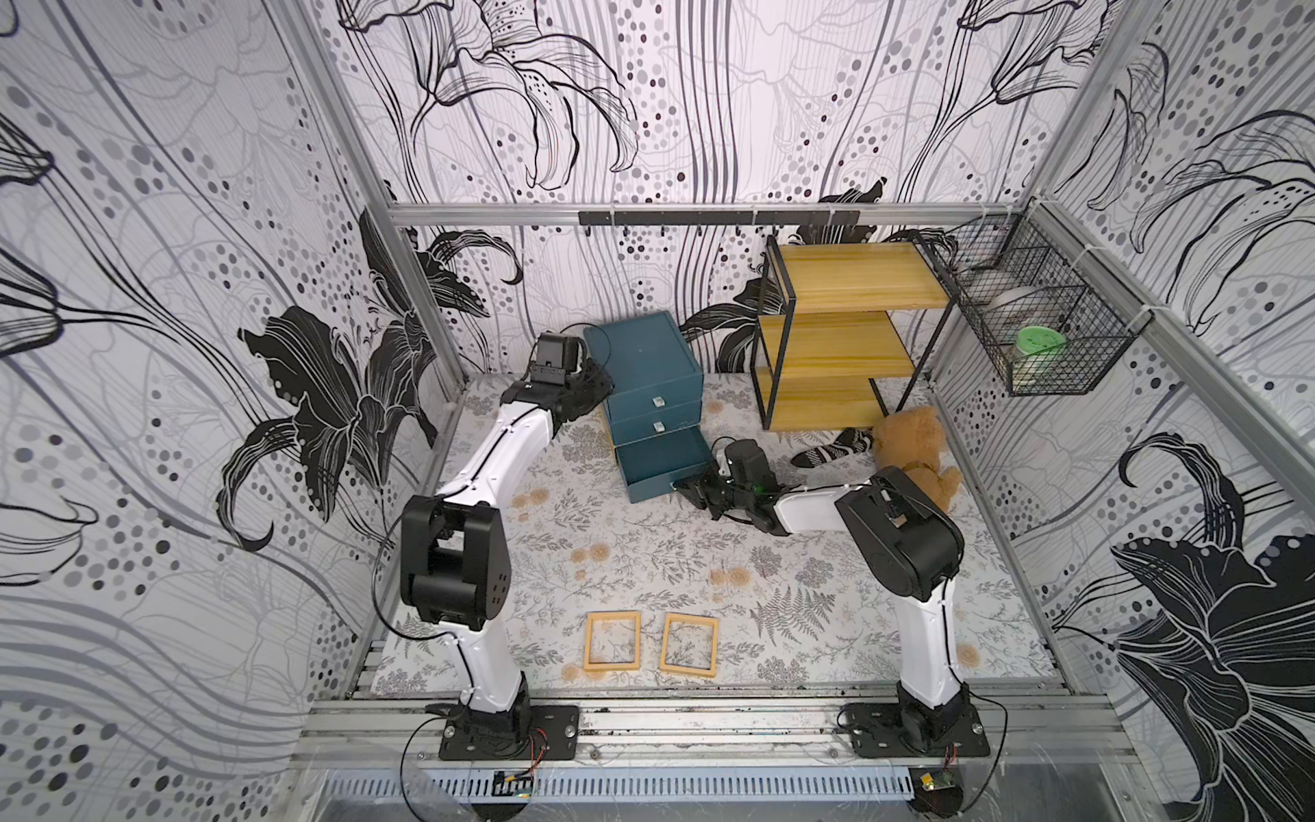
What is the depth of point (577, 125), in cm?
83.8
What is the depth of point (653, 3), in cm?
71.8
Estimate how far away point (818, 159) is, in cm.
88.5
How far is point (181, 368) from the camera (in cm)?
56.2
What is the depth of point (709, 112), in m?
0.83
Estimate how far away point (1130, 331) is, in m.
0.70
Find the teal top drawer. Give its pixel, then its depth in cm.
(659, 396), 93.8 cm
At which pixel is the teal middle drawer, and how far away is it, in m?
(631, 429), 0.975 m
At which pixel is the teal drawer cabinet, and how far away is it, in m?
(653, 381), 0.924 m
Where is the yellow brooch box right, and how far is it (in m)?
(690, 642), 0.840 m
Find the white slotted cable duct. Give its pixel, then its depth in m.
(340, 786), 0.720 m
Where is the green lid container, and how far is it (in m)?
(1031, 340), 0.809 m
